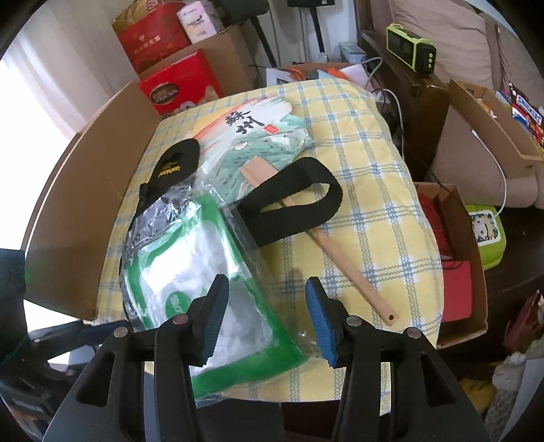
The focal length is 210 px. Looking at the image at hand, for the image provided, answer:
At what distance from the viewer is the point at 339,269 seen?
143 millimetres

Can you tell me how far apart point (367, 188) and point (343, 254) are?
65 millimetres

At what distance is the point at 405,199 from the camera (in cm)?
15.0

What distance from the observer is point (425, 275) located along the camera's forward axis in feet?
0.391

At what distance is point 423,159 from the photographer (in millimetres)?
381

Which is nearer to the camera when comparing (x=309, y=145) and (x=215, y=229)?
(x=215, y=229)

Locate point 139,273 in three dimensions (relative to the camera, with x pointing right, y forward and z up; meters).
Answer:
(-0.109, 0.152, -0.041)

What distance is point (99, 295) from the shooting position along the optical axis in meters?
0.191

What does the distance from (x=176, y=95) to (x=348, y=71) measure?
58.9cm

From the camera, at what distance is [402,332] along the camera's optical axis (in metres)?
0.108

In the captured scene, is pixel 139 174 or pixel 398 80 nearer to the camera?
pixel 139 174

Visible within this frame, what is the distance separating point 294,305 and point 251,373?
0.057 m

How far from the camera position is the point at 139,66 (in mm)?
491

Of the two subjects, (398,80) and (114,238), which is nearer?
(114,238)

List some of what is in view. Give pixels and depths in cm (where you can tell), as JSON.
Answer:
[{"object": "green lunch box", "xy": [486, 231]}, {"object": "wooden handle", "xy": [340, 258], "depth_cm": 14.4}, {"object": "paper fan", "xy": [258, 136], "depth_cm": 22.0}, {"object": "tall cardboard wall", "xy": [85, 204]}, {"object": "open carton", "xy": [452, 265]}, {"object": "packet", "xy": [204, 272], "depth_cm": 13.4}]

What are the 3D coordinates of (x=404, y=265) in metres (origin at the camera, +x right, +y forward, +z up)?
(0.102, 0.129, -0.029)

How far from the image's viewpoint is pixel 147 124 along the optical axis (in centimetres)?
31.4

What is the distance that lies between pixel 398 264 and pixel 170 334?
150 millimetres
